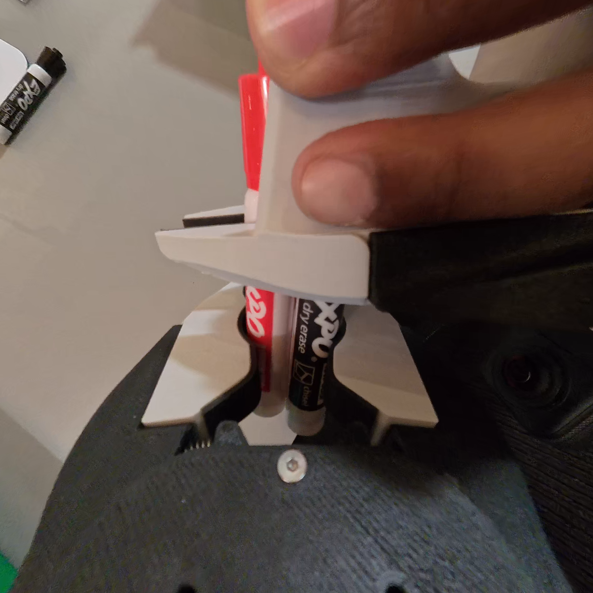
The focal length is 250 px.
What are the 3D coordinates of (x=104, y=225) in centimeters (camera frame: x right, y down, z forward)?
(-20.6, -7.6, 26.7)

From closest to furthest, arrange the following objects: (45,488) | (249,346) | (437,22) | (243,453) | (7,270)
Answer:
1. (437,22)
2. (243,453)
3. (249,346)
4. (45,488)
5. (7,270)

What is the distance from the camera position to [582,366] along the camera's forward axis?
9.1cm

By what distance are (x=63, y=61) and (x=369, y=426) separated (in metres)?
0.47

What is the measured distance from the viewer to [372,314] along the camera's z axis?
0.322 ft

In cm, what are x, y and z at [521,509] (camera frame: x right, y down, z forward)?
(4.3, 4.1, 4.7)

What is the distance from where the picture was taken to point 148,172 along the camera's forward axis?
0.899 feet

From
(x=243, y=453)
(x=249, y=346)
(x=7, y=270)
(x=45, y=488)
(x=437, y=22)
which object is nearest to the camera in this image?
(x=437, y=22)

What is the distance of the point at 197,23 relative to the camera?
296 millimetres

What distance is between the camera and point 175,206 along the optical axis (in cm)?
26.9

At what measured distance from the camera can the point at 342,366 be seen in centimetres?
7.6

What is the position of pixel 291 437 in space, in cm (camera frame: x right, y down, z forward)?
(-0.5, 13.6, 24.0)

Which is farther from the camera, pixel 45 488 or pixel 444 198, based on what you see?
pixel 45 488

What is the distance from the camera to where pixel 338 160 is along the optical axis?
4.1cm

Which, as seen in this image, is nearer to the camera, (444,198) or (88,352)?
(444,198)

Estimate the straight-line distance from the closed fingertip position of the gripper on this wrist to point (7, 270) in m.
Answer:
0.32

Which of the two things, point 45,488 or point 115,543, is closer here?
point 115,543

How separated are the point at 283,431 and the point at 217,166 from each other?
28.7cm

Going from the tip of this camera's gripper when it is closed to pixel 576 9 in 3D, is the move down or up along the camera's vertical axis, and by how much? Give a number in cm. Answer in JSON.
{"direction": "up", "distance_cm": 2.4}

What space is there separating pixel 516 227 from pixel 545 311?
14mm

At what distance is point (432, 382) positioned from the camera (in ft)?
0.23

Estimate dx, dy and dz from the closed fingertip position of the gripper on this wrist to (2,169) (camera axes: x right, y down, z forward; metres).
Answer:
(-0.323, -0.131, 0.130)

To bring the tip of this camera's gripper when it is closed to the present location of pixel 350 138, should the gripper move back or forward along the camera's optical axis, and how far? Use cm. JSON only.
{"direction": "back", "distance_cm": 10.4}

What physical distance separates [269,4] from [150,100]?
35.2 centimetres

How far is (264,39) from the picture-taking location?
3.5 cm

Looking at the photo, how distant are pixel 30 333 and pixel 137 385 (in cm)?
29.0

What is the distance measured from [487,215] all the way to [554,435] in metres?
0.11
